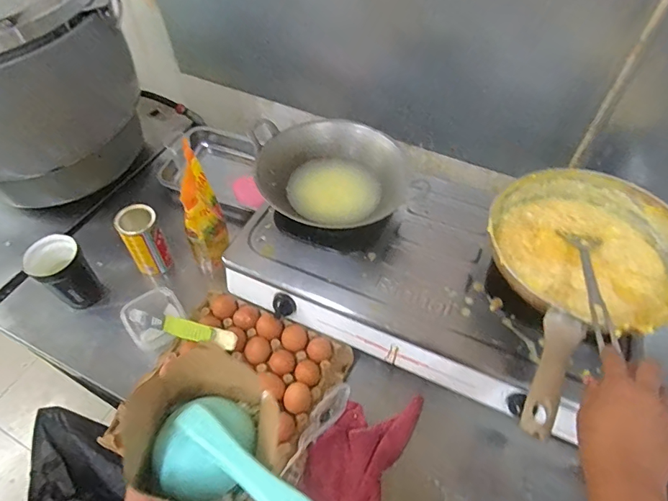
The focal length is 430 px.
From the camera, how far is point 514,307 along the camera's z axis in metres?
0.69

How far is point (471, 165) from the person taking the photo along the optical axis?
41.90 inches

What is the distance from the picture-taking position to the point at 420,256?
795 mm

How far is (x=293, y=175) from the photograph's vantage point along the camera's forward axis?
2.752ft

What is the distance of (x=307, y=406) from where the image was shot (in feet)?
2.29

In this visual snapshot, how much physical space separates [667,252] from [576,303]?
0.19 m

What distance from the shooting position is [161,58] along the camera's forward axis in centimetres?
133.8

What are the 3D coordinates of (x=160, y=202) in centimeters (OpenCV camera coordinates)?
(-42.3, -11.7, 104.1)

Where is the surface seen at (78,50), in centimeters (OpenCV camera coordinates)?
(-46.8, -36.7, 78.3)

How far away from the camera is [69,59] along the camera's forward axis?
781 mm

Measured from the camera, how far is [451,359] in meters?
0.70

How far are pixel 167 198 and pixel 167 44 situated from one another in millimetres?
581

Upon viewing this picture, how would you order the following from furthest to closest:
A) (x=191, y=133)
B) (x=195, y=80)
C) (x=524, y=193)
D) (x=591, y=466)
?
(x=195, y=80) → (x=191, y=133) → (x=524, y=193) → (x=591, y=466)

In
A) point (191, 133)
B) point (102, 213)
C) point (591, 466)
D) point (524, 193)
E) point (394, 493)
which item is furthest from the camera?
point (191, 133)

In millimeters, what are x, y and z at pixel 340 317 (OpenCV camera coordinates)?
(11, 117, 753)

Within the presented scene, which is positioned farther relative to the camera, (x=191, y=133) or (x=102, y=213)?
(x=191, y=133)

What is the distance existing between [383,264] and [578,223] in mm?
339

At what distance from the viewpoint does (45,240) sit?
2.541ft

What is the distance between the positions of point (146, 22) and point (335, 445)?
1262 millimetres

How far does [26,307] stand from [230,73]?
2.891 ft

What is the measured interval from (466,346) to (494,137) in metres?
0.56

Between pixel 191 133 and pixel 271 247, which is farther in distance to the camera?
pixel 191 133

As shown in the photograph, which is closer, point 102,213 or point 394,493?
point 394,493
